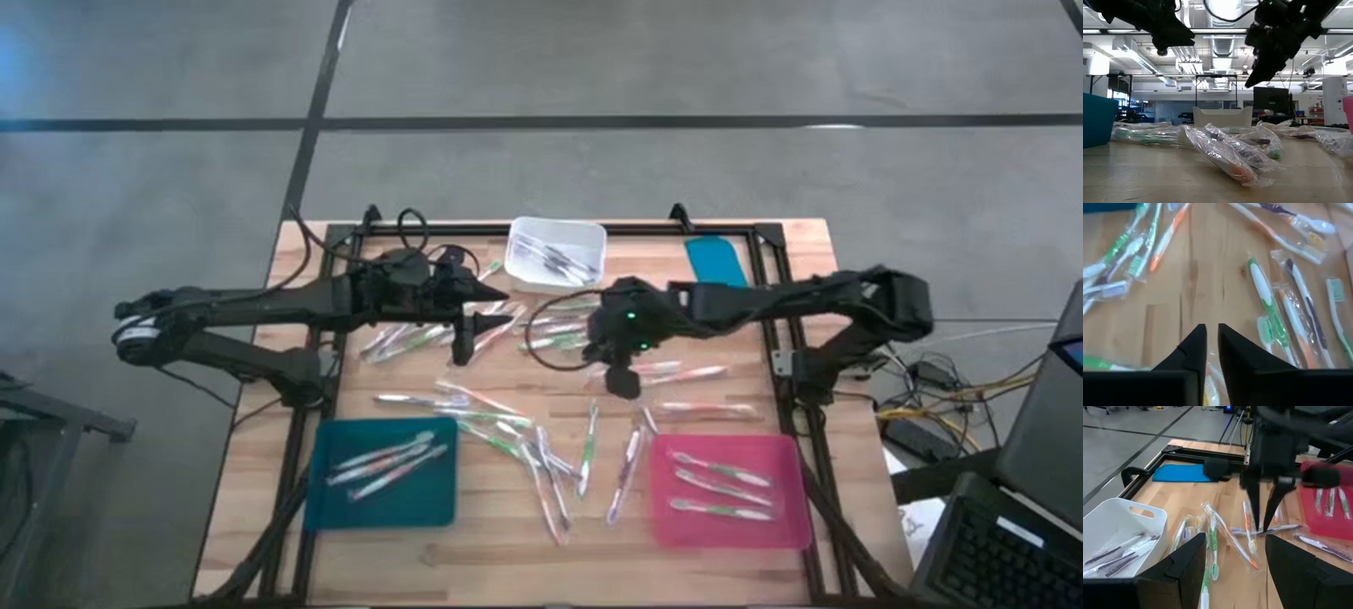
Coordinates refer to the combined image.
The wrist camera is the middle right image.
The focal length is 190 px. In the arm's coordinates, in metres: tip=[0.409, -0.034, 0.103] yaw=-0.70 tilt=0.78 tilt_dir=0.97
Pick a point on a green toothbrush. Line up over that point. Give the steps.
Green toothbrush: pixel (1262, 286)
Where the gripper would land: (1216, 358)
Offset right in the picture ≈ 0.061 m
Offset up in the picture ≈ 0.084 m
Picture right, in the arm's axes = (cos(yaw), sin(yaw)) = (cos(-0.70), sin(-0.70)) = (0.765, -0.644)
Picture up, in the arm's axes = (-sin(yaw), cos(yaw)) = (0.644, 0.765)
Move = offset right × picture right + offset up × picture up = 0.061 × (0.765, -0.644) + 0.084 × (0.644, 0.765) = (0.101, 0.025) m
Target = tip + move = (0.409, -0.034) + (0.101, 0.025) = (0.510, -0.009) m
Distance to move = √(0.101² + 0.025²) = 0.104 m
Lined up before the move (within 0.02 m)? 0.104 ≥ 0.02, so no
